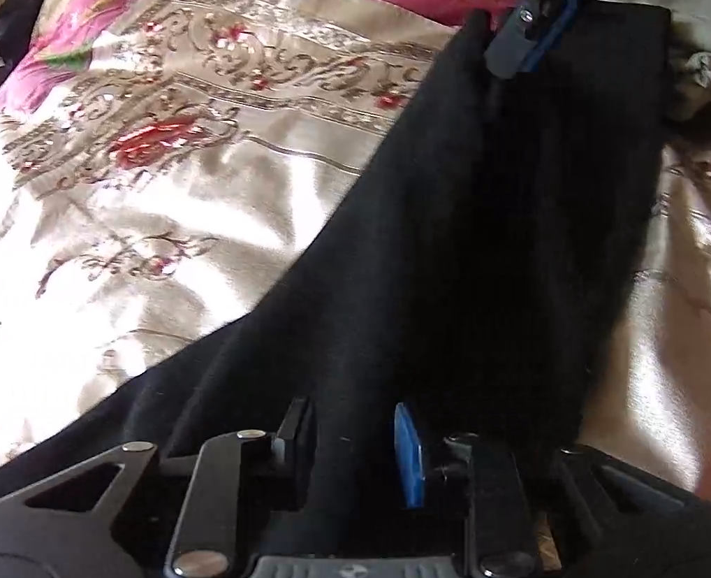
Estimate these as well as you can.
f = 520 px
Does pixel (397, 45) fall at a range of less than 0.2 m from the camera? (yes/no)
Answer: No.
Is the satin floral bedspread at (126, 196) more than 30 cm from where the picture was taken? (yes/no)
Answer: Yes.
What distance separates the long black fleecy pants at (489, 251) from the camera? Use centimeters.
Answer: 25.5
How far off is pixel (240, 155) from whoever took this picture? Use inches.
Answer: 16.2
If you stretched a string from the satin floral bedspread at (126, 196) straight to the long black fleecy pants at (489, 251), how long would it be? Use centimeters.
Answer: 32.2
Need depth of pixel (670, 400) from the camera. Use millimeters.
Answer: 187
